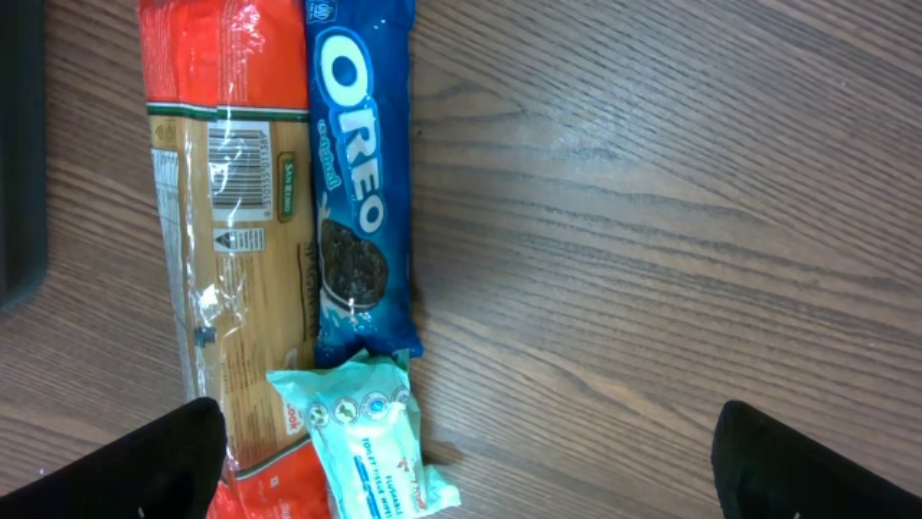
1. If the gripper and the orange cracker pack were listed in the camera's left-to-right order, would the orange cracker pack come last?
no
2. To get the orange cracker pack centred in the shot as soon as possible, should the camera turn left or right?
left
